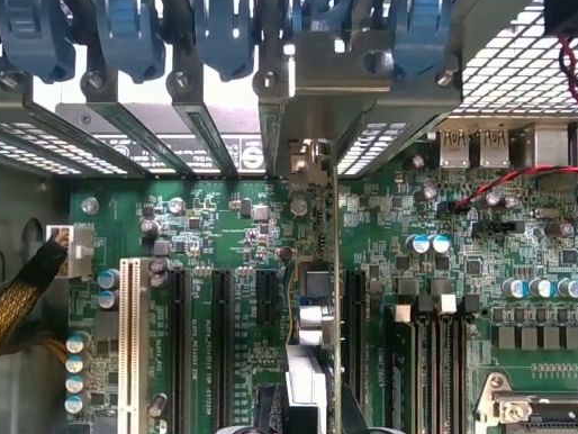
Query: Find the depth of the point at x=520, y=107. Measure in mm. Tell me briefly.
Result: In camera coordinates, the point at x=520, y=107 has a depth of 174 millimetres.
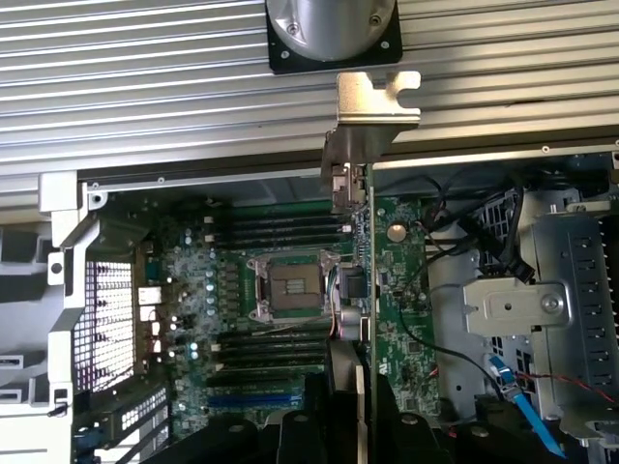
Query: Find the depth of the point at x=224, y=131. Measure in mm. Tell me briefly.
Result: In camera coordinates, the point at x=224, y=131 has a depth of 457 millimetres.
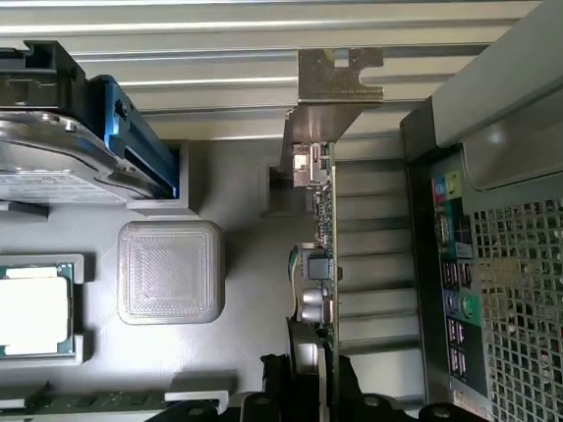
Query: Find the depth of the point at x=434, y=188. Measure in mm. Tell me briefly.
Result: In camera coordinates, the point at x=434, y=188 has a depth of 244 millimetres.
